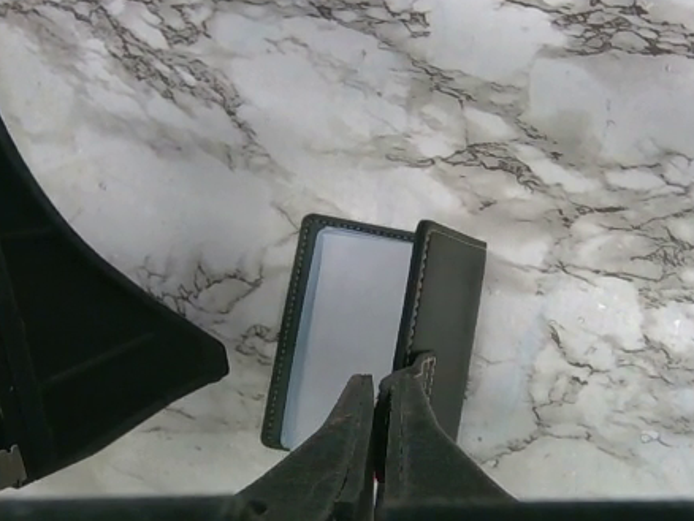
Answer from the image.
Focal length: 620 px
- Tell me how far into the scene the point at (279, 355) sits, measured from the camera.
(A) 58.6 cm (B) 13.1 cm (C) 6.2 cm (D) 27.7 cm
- D
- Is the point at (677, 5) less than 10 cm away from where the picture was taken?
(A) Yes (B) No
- B
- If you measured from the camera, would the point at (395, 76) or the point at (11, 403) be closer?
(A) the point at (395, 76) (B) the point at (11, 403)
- B
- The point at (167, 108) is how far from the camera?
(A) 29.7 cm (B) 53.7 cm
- A
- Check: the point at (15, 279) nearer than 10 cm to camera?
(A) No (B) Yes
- A
